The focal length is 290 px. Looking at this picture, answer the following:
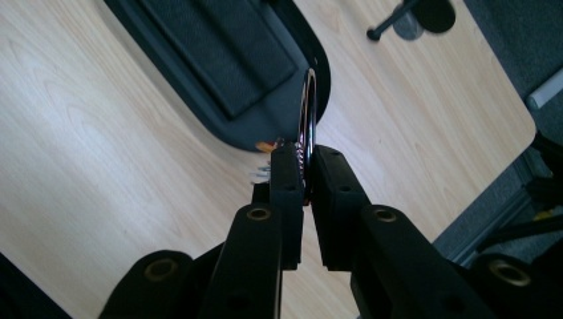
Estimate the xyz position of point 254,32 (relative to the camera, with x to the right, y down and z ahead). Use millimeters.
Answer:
(-29, -136, 310)

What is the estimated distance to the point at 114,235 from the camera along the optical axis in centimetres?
30.2

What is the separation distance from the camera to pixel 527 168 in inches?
49.00

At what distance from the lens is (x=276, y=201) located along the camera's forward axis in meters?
0.079

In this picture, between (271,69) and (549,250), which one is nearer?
(271,69)

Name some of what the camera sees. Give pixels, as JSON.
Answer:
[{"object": "metal ring", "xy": [308, 113]}]

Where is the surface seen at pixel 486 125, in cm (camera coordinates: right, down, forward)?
(29.0, -4.7, 40.4)

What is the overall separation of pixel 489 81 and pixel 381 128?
181mm

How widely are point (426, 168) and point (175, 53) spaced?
1.111ft

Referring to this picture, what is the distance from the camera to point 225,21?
303mm

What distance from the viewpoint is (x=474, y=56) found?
15.53 inches

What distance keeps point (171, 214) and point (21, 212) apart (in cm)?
14.0

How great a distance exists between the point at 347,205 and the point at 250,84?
25.3 cm

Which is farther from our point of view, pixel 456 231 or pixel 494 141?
pixel 456 231

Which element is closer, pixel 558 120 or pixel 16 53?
pixel 16 53

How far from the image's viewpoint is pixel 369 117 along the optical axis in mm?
363

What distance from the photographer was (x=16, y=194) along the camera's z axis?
0.280 m

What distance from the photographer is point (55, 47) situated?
28.2 cm
